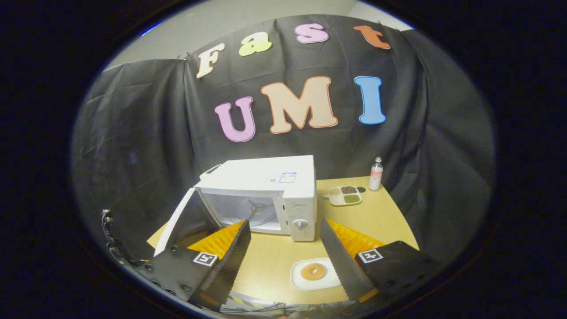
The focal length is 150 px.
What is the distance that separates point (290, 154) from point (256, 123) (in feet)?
0.902

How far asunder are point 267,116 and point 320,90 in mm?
324

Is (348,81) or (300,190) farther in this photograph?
(348,81)

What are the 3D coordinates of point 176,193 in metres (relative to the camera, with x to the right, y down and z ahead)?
(-0.828, 0.266, 0.829)

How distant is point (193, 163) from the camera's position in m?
0.952

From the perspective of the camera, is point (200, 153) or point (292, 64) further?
point (200, 153)

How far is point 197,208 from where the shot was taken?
41.0cm

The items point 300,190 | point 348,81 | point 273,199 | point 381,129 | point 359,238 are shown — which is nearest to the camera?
point 359,238

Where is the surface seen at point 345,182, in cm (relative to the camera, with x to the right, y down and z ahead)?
(34.1, 12.3, 73.2)

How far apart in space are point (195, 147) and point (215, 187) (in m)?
0.708

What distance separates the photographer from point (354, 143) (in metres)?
0.678

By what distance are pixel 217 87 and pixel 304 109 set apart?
1.878 ft

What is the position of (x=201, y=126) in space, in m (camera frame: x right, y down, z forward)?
(-0.577, -0.295, 0.831)

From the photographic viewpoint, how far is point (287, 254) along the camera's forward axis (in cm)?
37.7

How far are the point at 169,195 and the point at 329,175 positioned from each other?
1.126 metres

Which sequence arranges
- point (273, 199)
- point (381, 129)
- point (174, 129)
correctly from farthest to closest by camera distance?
point (174, 129), point (381, 129), point (273, 199)

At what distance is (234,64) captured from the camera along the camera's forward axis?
614mm

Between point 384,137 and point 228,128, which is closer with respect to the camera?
point 384,137

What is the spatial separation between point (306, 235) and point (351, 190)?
0.378 metres

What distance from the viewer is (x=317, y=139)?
2.339 feet

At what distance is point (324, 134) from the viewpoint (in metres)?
0.692

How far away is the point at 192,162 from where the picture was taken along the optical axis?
0.942 m

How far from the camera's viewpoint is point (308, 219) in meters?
0.355
